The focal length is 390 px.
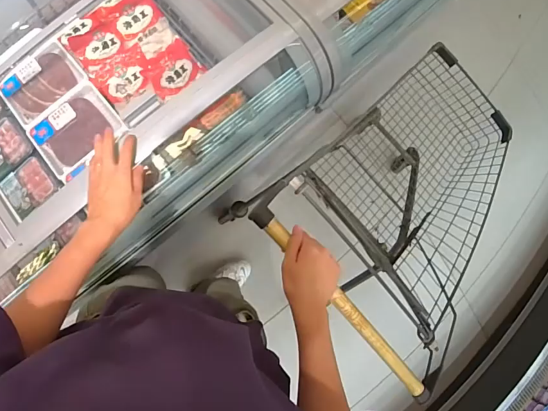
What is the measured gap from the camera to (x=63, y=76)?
2.941 ft

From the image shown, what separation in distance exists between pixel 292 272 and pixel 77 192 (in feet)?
1.361

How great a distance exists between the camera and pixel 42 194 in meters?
0.862

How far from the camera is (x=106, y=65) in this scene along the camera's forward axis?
0.976 m

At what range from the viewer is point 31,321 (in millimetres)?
385

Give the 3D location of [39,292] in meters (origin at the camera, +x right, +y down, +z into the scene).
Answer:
(-0.279, 0.112, 0.410)

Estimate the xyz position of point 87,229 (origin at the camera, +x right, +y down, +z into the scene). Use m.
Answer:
(-0.256, 0.035, 0.500)

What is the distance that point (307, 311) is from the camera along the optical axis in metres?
0.572

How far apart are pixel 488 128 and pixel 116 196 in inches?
43.78

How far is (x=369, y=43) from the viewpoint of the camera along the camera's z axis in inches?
35.02

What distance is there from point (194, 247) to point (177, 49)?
752 mm

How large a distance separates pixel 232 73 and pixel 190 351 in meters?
0.543

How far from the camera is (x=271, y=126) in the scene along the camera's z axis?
0.919 m

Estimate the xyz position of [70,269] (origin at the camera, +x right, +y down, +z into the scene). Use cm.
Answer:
(-25.3, 8.5, 44.7)

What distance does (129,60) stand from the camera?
98.5 cm

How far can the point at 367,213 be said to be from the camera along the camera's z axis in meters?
1.219

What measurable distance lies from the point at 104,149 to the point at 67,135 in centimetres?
40.6
